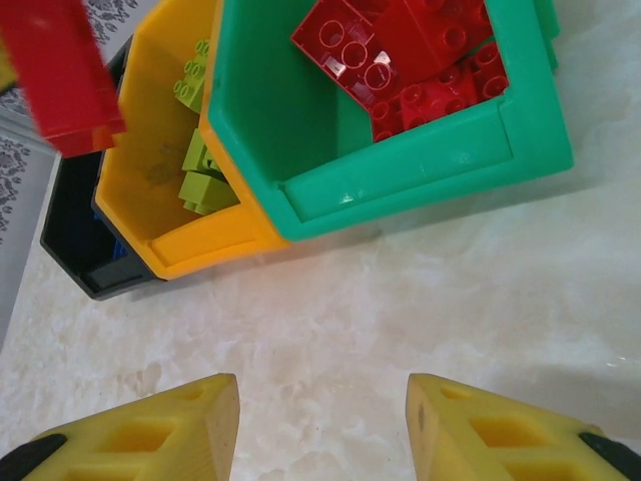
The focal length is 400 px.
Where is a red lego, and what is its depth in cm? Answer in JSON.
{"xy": [47, 35], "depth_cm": 11.7}
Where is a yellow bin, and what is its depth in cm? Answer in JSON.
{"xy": [178, 243], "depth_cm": 23.6}
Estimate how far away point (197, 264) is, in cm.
23.7
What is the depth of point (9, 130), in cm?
72.4
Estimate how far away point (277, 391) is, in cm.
21.1
